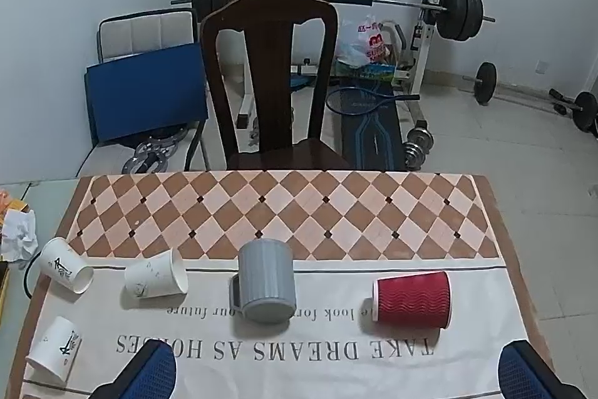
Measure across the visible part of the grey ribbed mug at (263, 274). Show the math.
Actual size: about 12.3 cm
Edge pixels: (263, 238), (263, 323)
Apparent size = 323 - 238 = 85 px
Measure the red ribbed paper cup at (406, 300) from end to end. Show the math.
Actual size: about 11.0 cm
Edge pixels: (372, 300), (450, 300)
Apparent size = 450 - 372 = 78 px
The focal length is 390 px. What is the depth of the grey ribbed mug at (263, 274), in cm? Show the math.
Distance from the camera = focal length * actual size / apparent size = 390 * 12.3 / 85 = 56.4 cm
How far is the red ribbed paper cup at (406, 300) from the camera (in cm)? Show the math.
Distance from the camera = focal length * actual size / apparent size = 390 * 11.0 / 78 = 55.0 cm
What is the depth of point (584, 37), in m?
2.140
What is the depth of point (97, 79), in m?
1.117
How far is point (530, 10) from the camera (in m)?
2.035
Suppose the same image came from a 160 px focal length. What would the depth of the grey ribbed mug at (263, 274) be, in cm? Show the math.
Distance from the camera = focal length * actual size / apparent size = 160 * 12.3 / 85 = 23.2 cm
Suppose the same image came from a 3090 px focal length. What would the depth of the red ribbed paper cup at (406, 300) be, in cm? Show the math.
Distance from the camera = focal length * actual size / apparent size = 3090 * 11.0 / 78 = 435.8 cm
